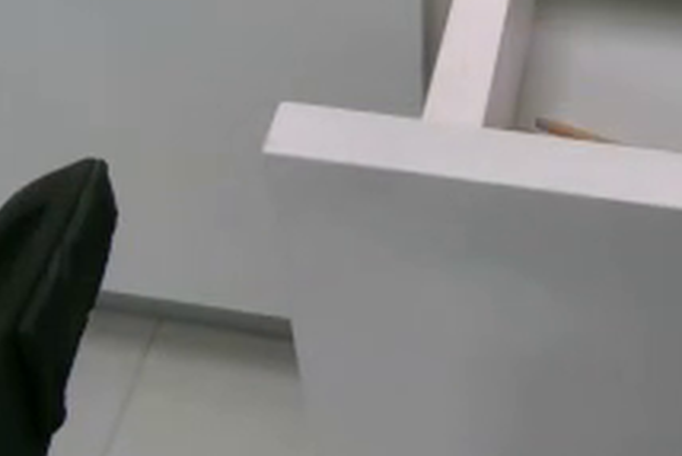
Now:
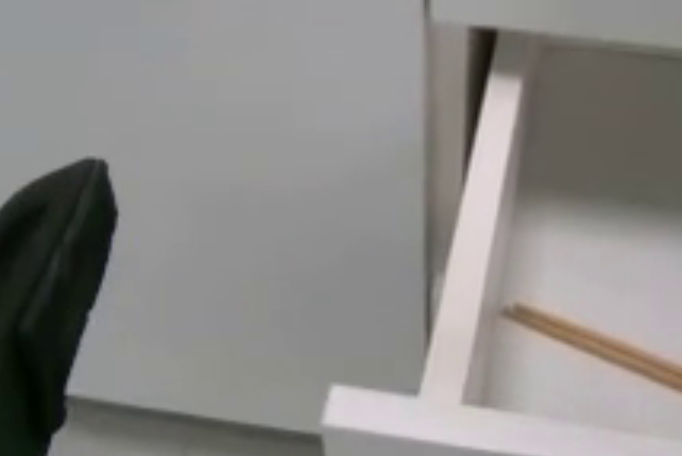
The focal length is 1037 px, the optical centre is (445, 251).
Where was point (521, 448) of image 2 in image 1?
[569, 181]
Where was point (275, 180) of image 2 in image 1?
out of view
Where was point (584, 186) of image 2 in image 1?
out of view
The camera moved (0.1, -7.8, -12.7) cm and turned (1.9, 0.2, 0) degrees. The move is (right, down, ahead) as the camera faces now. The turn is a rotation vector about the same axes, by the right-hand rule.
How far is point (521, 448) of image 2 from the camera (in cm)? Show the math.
In image 1: (569, 181)
Lens distortion: small
Without the rotation = (569, 181) rotated by (-1.9, -0.2, 0) degrees = (565, 216)
Disparity in y = 216 - 448 = -232 px
Pixels from centre = 216 - 251 = -35 px
Depth = (focal length × move down - pixels from centre × move ahead) / disparity = (1037 × (-7.8) - (-35) × (-12.7)) / (-232) = (-8088.6 - 444.5) / (-232) = -8533.1 / (-232) = 36.8 cm
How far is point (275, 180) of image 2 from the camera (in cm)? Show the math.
In image 1: out of view, so can't triangulate
Depth by eye ≈ 61.8 cm
